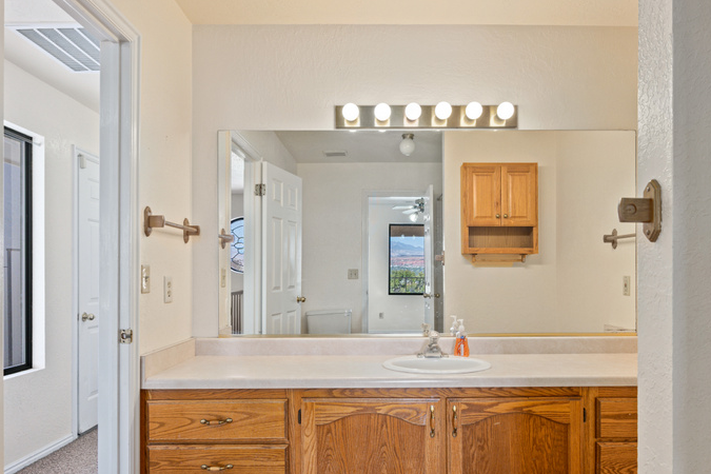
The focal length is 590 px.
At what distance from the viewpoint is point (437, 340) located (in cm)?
260

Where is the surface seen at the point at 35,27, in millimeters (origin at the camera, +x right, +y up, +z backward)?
(-1433, 930, -2765)

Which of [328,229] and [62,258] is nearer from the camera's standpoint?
[328,229]

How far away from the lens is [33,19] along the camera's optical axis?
8.75 ft

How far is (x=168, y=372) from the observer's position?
2277 mm

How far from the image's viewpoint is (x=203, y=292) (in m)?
2.73

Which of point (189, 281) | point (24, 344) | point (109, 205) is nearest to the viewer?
point (109, 205)

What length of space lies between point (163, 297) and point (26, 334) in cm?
164

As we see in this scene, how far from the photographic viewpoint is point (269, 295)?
272 cm

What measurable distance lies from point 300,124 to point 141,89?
30.3 inches

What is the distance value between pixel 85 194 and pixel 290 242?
197cm

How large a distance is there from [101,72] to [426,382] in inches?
63.2

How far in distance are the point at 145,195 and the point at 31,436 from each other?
2.00 meters

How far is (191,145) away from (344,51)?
831 millimetres

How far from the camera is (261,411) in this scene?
83.6 inches

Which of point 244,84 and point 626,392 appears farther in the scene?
point 244,84

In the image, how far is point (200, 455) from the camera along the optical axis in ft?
6.96

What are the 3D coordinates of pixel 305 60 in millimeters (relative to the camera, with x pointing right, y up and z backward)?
(-224, 805, -2776)

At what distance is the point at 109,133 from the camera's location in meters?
2.12

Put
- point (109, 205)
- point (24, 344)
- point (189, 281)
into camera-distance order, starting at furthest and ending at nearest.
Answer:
1. point (24, 344)
2. point (189, 281)
3. point (109, 205)

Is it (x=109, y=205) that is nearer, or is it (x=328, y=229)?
(x=109, y=205)

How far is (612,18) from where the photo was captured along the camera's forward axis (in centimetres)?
264

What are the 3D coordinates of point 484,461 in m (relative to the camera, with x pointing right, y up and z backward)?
(0.48, -0.84, -2.10)
